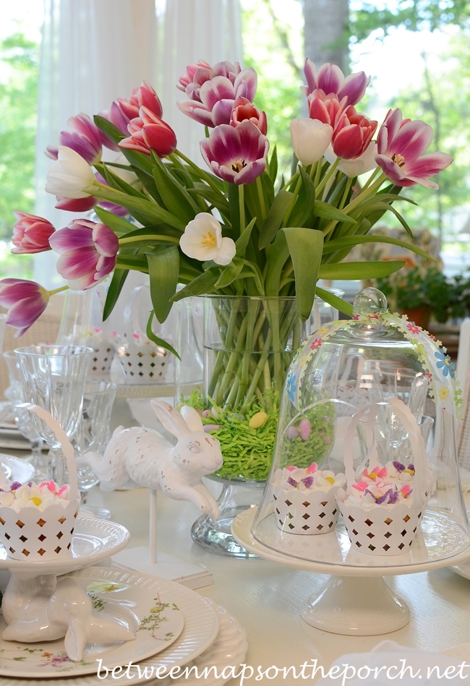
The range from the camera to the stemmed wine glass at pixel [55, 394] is 4.1 feet.
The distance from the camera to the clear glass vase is 4.1 feet.
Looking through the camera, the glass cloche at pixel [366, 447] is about 3.9 feet away.
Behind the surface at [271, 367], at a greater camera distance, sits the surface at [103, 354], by 1.1 feet.
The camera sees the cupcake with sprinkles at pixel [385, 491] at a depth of 3.5 feet.
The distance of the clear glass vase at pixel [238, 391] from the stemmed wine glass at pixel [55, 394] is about 0.6 feet.
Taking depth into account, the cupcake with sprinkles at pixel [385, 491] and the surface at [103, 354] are 2.1 feet apart.
